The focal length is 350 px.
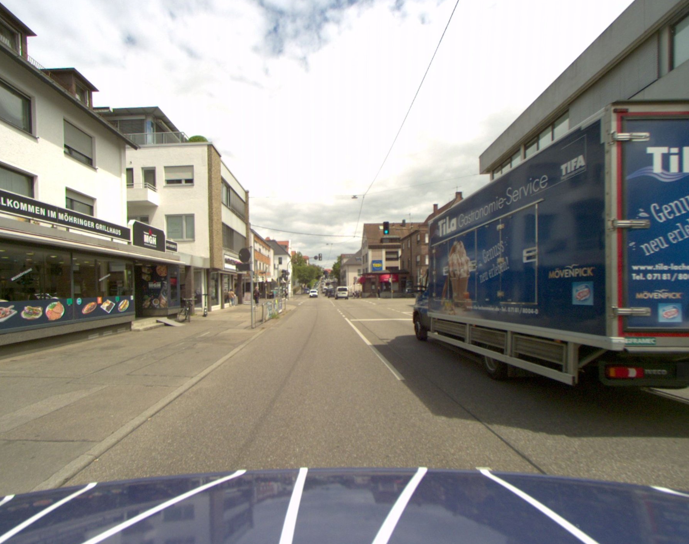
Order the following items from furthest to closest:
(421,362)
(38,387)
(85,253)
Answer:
(85,253) > (421,362) > (38,387)

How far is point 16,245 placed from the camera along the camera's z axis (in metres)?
6.75

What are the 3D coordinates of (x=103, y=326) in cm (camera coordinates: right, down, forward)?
(-764, 172, 1013)

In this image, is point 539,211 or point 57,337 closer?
point 539,211

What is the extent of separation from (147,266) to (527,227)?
14.8 meters

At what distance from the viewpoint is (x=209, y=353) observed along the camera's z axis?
872 centimetres

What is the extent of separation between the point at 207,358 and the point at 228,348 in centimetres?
146

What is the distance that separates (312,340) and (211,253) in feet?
43.6

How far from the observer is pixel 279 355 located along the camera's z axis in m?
8.84

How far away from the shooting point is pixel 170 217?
856 inches

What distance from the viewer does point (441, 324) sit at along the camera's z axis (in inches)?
308

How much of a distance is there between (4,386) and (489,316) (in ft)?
27.5

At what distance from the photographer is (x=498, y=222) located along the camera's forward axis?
5658 millimetres

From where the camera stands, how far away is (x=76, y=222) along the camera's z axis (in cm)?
931

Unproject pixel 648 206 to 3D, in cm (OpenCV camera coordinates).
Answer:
(247, -52, 327)

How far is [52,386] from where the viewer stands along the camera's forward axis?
18.2 feet

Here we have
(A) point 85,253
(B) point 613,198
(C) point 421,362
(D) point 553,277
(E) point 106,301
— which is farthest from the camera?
(E) point 106,301

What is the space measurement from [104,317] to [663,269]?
12.5 m

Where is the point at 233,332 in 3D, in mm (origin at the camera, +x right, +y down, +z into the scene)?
(-4461, 2372, 13256)

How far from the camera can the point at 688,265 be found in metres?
2.91

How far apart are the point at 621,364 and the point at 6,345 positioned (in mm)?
10395

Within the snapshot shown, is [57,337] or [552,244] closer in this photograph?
[552,244]

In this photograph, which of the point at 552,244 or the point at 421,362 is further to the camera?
the point at 421,362
